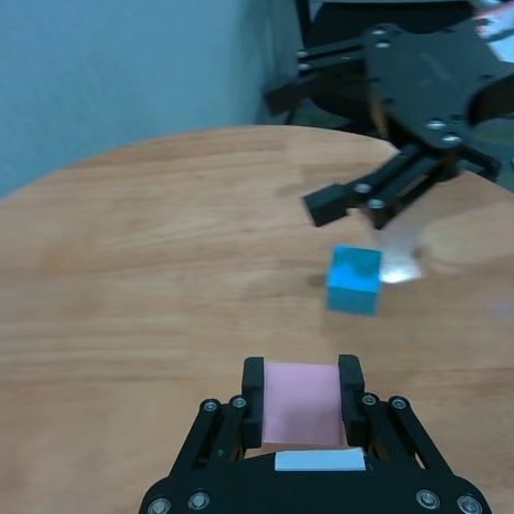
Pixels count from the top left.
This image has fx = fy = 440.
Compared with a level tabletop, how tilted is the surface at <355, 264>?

1 deg

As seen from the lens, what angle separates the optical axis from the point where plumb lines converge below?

35 deg

